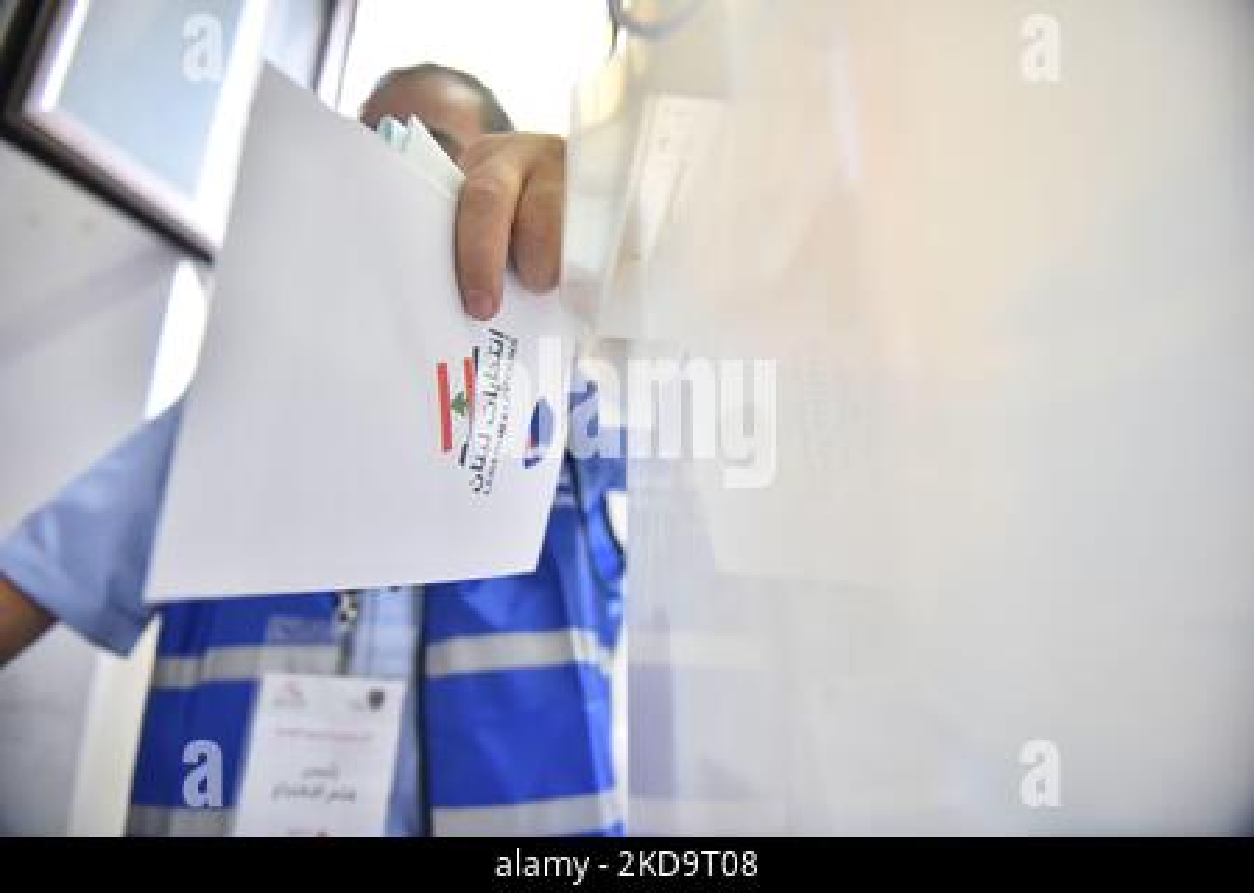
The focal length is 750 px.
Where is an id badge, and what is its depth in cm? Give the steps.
Location: (322, 749)
Opposite edges: (289, 835), (353, 615)
Size in pixels = √((353 - 289)² + (835 - 615)²) = 229 px
Physical size ≈ 15.7 cm
Distance from the camera = focal length × physical size / size in pixels = 750 × 15.7 / 229 = 51.4 cm
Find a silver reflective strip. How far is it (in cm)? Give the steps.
Location: (518, 654)
Opposite edges: (428, 657), (604, 648)
Size in pixels = √((604 - 428)² + (657 - 648)²) = 176 px
Physical size ≈ 12.6 cm
Distance from the camera = focal length × physical size / size in pixels = 750 × 12.6 / 176 = 53.7 cm
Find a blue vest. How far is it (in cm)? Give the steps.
Location: (453, 665)
Opposite edges: (146, 726), (610, 659)
Size in pixels = √((610 - 146)² + (726 - 659)²) = 469 px
Physical size ≈ 33.6 cm
Distance from the camera = focal length × physical size / size in pixels = 750 × 33.6 / 469 = 53.7 cm
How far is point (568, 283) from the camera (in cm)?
29.1
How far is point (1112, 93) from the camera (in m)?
0.21
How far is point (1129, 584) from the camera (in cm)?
19.9
